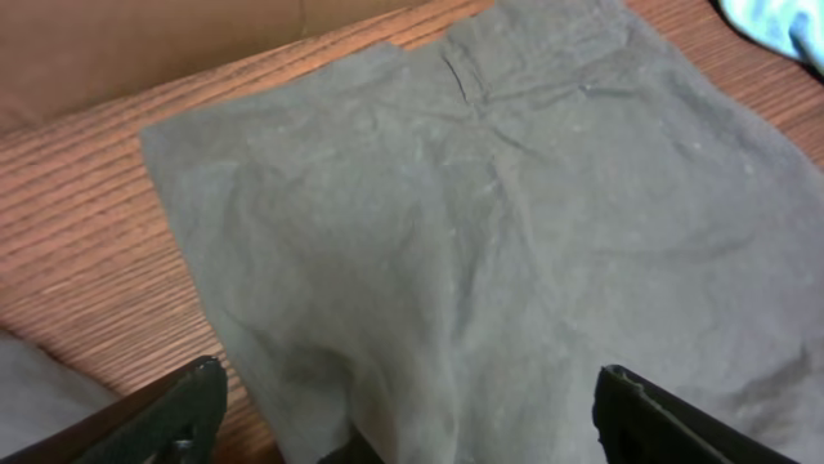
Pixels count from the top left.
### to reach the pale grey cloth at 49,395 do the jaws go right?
No

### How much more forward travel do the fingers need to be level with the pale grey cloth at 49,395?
4.7 cm

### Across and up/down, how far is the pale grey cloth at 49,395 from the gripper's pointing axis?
14.2 cm to the left / 5.6 cm down

